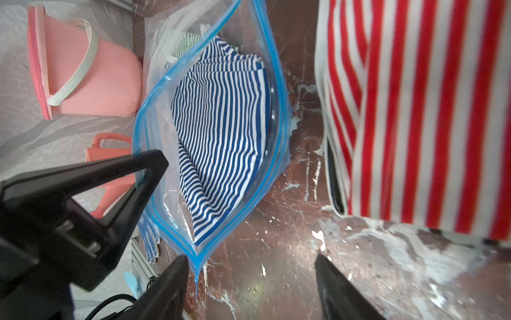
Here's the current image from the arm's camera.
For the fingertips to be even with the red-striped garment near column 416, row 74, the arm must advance 0.027 m.
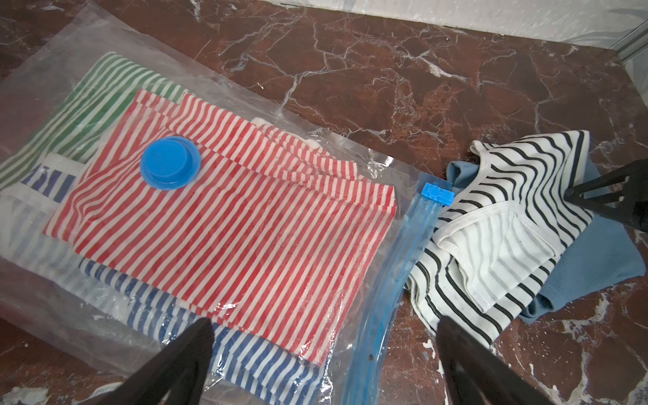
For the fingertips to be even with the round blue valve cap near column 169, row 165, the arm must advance 0.143 m.
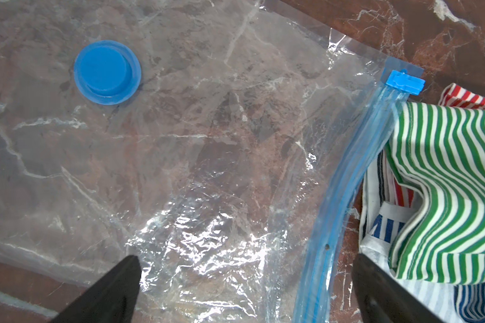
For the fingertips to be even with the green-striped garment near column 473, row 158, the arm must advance 0.105 m.
